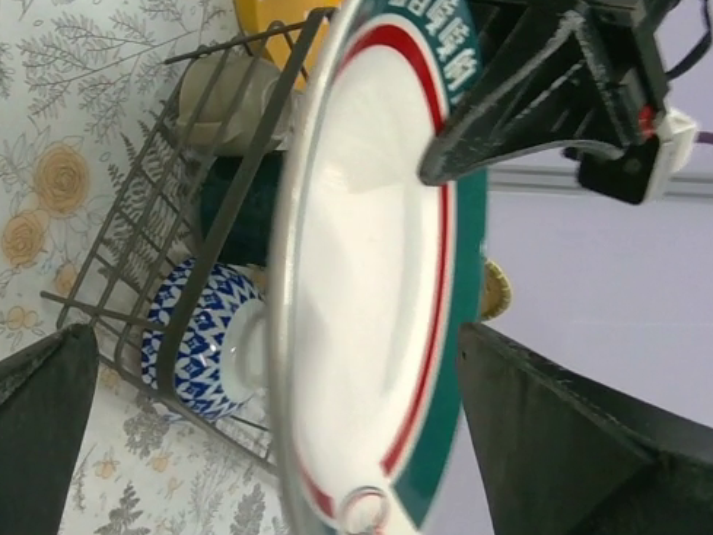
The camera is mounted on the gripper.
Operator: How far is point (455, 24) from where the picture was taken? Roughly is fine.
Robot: 23 cm
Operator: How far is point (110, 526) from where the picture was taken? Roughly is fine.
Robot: 41 cm
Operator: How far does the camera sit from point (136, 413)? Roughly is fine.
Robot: 42 cm
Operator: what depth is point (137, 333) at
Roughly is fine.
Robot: 39 cm
